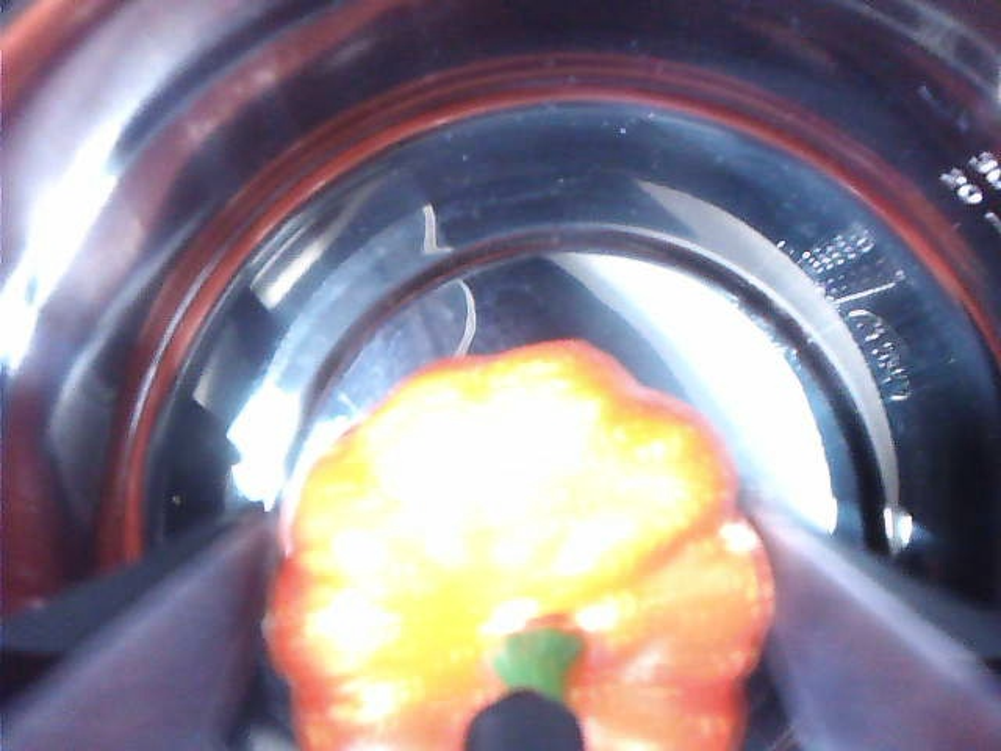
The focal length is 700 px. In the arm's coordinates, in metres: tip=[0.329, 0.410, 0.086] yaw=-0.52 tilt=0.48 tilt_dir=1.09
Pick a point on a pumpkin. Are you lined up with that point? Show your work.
Pumpkin: at (523, 548)
Going straight down, the gripper lands at: (512, 509)
Offset right in the picture ≈ 0.002 m
Offset up in the picture ≈ -0.002 m
Picture right, in the arm's axes = (cos(yaw), sin(yaw)) = (cos(-0.52), sin(-0.52)) = (0.868, -0.497)
Picture up, in the arm's axes = (-sin(yaw), cos(yaw)) = (0.497, 0.868)
Move = offset right × picture right + offset up × picture up = 0.002 × (0.868, -0.497) + (-0.002) × (0.497, 0.868) = (0.001, -0.003) m
Goal = tip + move = (0.329, 0.410) + (0.001, -0.003) = (0.330, 0.407) m
Distance to move = √(0.001² + (-0.003)²) = 0.003 m
Lined up (within 0.02 m)? 0.003 < 0.02, so yes
